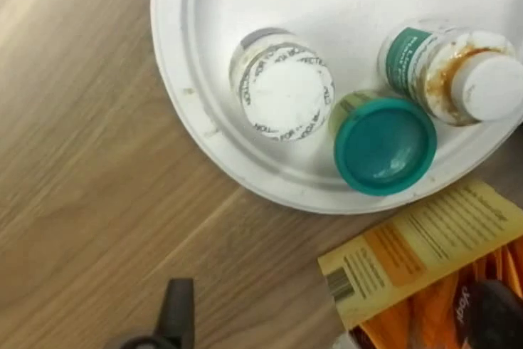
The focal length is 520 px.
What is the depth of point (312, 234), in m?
0.343
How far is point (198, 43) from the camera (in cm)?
27.8
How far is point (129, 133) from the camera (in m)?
0.310
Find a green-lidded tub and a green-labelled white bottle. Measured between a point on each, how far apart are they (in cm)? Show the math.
Green-lidded tub: pixel (386, 147), depth ≈ 26.5 cm
Green-labelled white bottle: pixel (408, 55), depth ≈ 25.1 cm
Difference in the image plane ≈ 4.2 cm
Depth difference = 26.5 − 25.1 = 1.4 cm
Total distance = √(difference in the image plane² + depth difference²) = √(4.2² + 1.4²) = 4.4 cm
